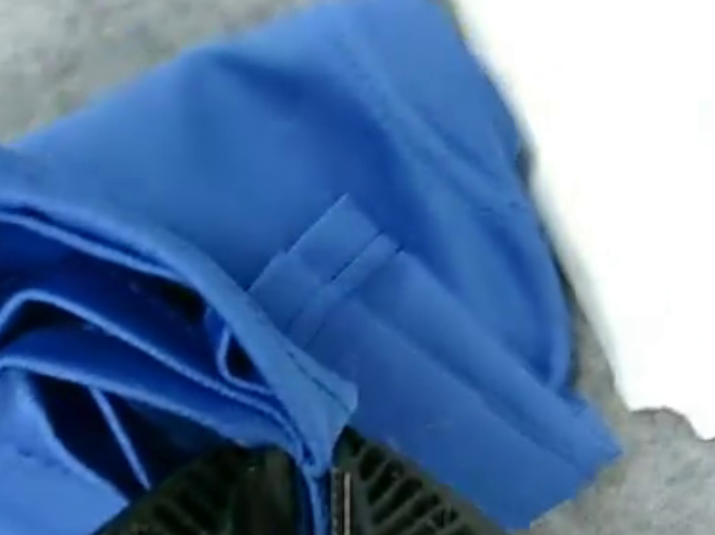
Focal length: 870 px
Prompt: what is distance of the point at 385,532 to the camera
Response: approx. 10.5 cm

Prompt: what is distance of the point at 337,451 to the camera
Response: approx. 12.6 cm

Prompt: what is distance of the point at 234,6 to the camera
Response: approx. 21.3 cm

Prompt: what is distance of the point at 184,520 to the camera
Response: approx. 10.5 cm

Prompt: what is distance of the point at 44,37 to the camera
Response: approx. 21.2 cm

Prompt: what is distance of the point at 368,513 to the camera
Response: approx. 10.9 cm

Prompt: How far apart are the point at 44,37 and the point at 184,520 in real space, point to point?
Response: approx. 14.8 cm

